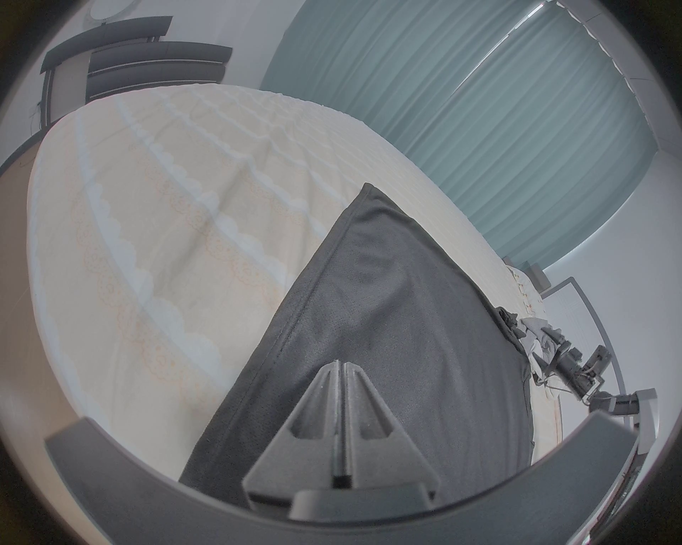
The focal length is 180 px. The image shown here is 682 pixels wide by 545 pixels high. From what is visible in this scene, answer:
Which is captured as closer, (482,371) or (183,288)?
(183,288)

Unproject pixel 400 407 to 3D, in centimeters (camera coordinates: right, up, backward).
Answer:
(4.4, -9.9, -11.4)

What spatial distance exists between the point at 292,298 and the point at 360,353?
0.06 m

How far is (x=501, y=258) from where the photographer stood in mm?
1371

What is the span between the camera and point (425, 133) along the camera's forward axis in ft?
3.66

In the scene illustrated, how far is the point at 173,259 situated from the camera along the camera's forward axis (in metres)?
0.10

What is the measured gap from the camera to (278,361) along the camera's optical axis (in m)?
0.10

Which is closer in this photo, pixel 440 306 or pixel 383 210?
pixel 440 306

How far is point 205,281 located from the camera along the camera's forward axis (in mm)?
102

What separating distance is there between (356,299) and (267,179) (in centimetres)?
16.1

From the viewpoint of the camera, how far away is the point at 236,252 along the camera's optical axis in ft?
0.41

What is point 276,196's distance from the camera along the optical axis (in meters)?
0.18

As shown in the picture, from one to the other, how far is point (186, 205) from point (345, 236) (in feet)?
0.50

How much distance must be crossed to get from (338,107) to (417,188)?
1.34 m

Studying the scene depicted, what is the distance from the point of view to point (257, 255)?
0.437 ft

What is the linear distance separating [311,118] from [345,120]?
14.52 inches

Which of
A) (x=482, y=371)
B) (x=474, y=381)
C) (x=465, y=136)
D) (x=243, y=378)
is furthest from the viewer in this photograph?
(x=465, y=136)

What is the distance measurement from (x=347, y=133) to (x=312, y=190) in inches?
18.66

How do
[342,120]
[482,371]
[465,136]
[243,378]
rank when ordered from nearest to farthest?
1. [243,378]
2. [482,371]
3. [342,120]
4. [465,136]

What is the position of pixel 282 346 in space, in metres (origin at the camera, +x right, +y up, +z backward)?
(-0.035, -0.045, -0.105)

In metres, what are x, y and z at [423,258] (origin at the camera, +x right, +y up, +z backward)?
(0.130, 0.022, -0.273)

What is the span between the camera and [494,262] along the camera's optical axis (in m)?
0.79

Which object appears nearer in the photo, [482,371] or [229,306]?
[229,306]
